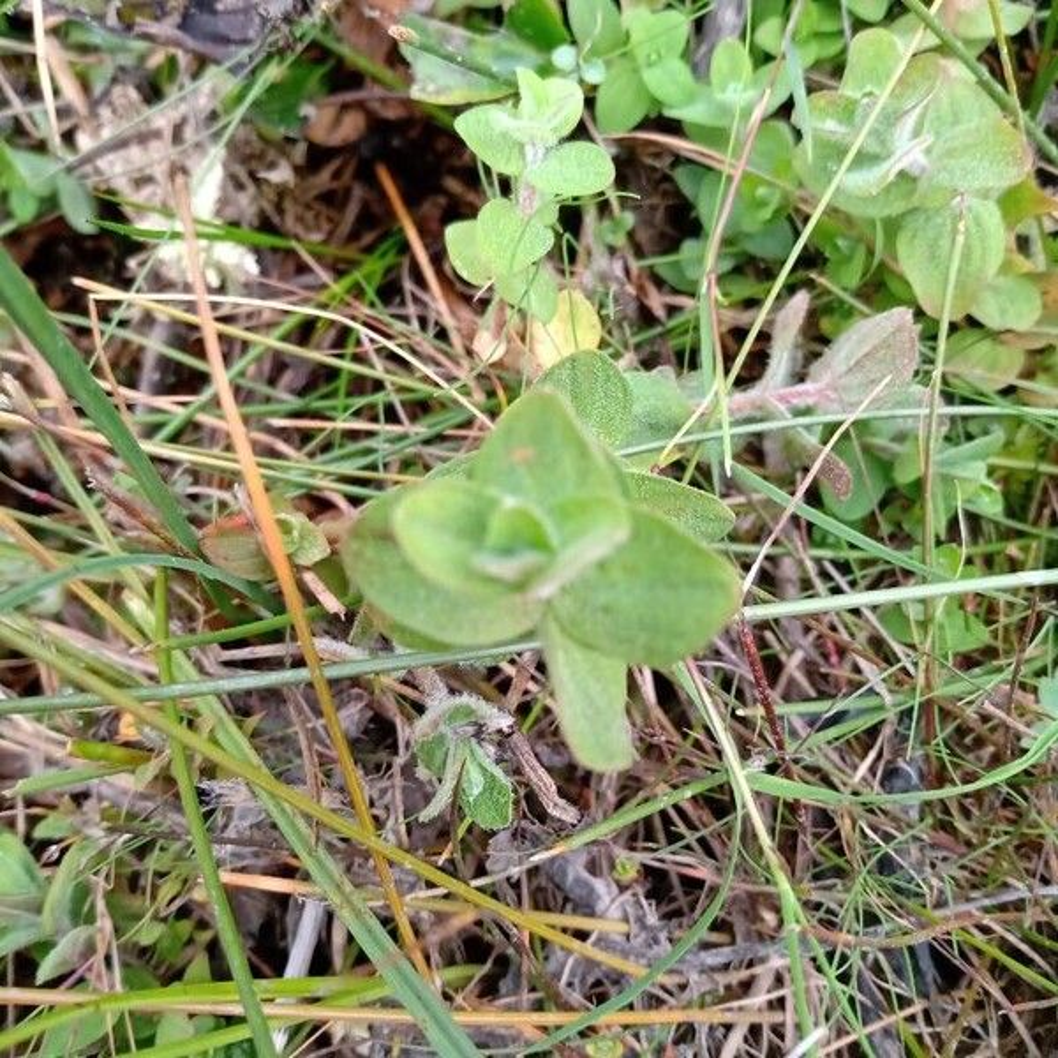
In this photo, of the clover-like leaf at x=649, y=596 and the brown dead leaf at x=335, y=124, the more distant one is the brown dead leaf.
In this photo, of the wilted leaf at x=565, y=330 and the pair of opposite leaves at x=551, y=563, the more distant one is the wilted leaf.
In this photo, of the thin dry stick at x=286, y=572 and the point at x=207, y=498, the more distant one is the point at x=207, y=498.
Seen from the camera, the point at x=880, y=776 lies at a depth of 27.4 cm.
